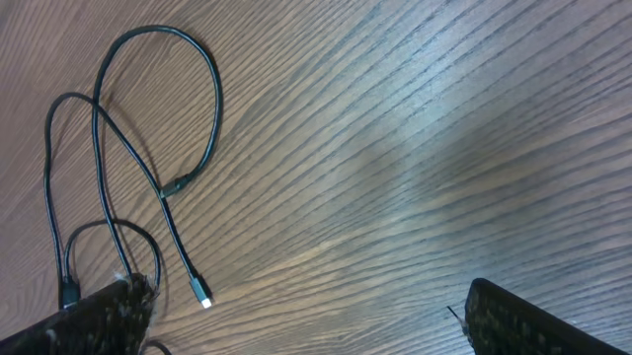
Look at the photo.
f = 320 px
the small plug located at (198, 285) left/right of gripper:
Left.
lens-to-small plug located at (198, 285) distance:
302 mm.
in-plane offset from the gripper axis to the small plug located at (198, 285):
109 mm left, 148 mm down.
